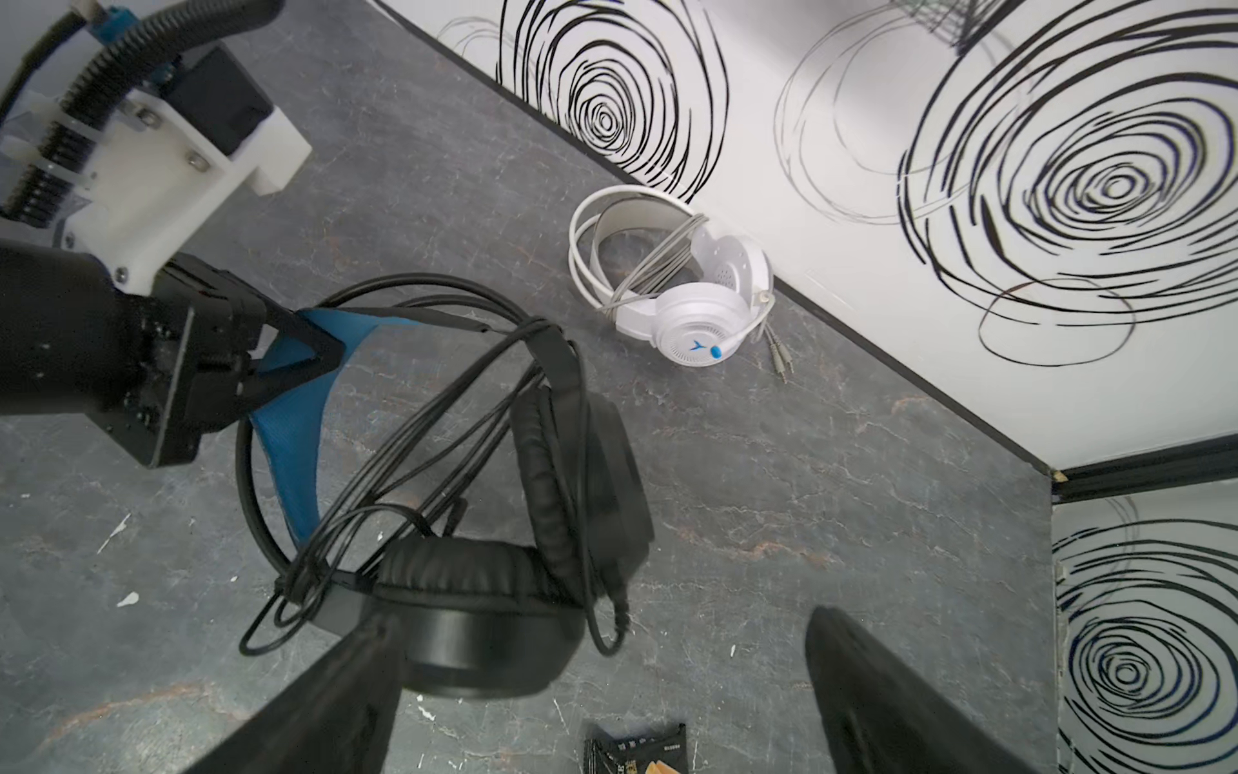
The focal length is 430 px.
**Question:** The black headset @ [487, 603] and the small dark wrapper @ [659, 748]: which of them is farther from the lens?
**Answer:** small dark wrapper

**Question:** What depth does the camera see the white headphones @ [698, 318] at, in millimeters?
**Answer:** 392

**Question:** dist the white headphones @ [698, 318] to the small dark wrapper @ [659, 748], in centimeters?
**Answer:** 31.9

